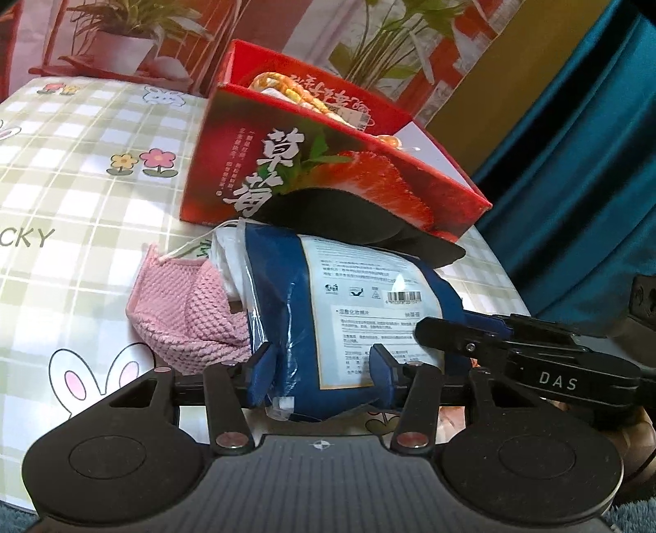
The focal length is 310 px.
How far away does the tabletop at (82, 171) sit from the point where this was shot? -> 21.2 centimetres
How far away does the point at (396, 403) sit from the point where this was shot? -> 9.6 centimetres
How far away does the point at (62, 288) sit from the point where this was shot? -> 14.9 centimetres
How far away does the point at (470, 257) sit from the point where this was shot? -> 48.8 centimetres
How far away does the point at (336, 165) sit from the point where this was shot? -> 22.8 centimetres
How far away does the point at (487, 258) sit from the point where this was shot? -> 53.9 centimetres
